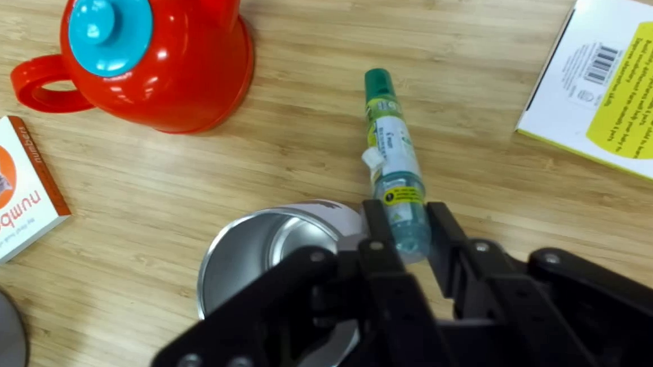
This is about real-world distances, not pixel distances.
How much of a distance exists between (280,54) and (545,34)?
17.9cm

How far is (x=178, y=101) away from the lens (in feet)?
0.86

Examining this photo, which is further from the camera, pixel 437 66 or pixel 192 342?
pixel 437 66

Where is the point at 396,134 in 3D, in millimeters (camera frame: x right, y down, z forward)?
(32, -23, 191)

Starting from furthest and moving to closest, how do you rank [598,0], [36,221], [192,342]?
[36,221]
[598,0]
[192,342]

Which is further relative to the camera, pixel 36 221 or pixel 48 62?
pixel 36 221

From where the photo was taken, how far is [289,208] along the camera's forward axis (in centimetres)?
21.6

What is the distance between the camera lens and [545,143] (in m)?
0.26

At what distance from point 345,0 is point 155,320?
0.941 ft

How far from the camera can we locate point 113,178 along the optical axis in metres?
0.34

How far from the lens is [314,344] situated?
11.9 centimetres

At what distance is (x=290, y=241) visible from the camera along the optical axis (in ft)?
0.99

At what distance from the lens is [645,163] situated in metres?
0.24

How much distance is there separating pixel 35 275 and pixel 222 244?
241mm

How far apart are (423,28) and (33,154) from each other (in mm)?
332

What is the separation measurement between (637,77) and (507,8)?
0.09m

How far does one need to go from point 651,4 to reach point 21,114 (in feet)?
1.57

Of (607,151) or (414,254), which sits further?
(607,151)

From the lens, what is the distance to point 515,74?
265 mm

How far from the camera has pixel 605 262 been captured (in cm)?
25.3

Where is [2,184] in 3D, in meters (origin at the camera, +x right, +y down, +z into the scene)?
(-0.273, 0.001, 0.354)

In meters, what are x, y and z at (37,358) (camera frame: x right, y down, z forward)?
(-0.251, 0.152, 0.366)

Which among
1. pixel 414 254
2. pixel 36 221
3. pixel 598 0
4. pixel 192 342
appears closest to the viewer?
pixel 192 342
